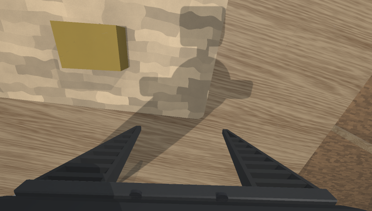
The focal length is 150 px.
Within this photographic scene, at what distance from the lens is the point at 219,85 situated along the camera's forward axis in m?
0.222

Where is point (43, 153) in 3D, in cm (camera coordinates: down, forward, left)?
(8.4, 25.8, 24.9)

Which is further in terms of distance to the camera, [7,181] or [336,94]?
[7,181]

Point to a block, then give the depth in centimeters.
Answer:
(91, 45), 16.7 centimeters

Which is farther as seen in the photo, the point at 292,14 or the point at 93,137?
the point at 93,137

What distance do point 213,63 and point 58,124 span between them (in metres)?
0.261

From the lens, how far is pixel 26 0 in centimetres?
17.2

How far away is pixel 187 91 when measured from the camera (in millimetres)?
222

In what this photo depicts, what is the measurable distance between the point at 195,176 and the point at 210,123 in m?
0.122

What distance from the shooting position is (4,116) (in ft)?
0.750

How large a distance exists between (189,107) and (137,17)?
0.456ft

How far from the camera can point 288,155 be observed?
280mm

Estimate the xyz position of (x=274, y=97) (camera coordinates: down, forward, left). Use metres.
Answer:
(-0.013, 0.232, -0.139)

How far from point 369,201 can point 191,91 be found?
107.72 inches

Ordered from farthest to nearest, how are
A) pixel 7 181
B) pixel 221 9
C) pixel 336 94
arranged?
pixel 7 181 → pixel 336 94 → pixel 221 9

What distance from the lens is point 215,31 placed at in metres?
0.192

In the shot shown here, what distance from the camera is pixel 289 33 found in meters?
0.197

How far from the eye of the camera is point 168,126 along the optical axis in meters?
0.246
